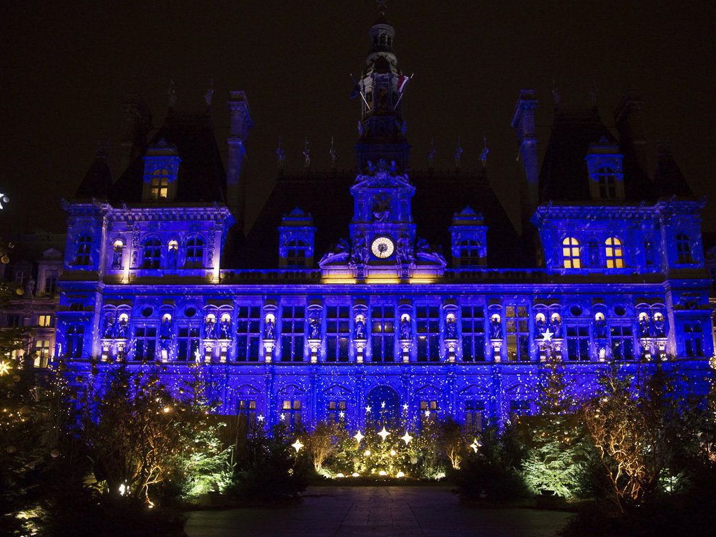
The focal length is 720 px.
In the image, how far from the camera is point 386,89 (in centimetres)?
5089

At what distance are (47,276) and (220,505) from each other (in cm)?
3279

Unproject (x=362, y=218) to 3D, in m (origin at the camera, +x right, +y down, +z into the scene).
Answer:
(0.31, -3.07, 44.38)

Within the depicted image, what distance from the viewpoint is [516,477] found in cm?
2389

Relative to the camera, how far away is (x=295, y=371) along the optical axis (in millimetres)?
42206

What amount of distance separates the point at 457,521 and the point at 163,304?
28742 millimetres

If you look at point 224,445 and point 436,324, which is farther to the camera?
point 436,324

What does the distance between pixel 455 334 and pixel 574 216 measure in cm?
1048

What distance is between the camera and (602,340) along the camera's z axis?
4214cm

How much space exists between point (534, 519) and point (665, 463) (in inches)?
165

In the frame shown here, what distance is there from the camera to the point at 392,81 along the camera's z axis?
168 feet

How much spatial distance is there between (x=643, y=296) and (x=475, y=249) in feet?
33.9

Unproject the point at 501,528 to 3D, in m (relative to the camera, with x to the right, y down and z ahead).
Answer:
(3.55, 6.43, 17.80)

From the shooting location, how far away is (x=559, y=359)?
2948cm

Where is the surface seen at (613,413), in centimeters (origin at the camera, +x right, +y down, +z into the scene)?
(654, 370, 1833)

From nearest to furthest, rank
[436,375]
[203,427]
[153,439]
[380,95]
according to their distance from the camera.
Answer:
[153,439], [203,427], [436,375], [380,95]

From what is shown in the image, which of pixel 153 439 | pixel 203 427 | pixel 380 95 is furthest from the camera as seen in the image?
pixel 380 95

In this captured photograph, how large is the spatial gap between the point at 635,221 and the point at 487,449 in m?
25.0

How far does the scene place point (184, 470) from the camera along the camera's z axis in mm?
22814

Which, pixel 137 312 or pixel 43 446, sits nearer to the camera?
pixel 43 446

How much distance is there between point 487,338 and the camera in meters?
42.5

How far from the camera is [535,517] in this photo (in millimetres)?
20552

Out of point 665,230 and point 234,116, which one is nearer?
point 665,230
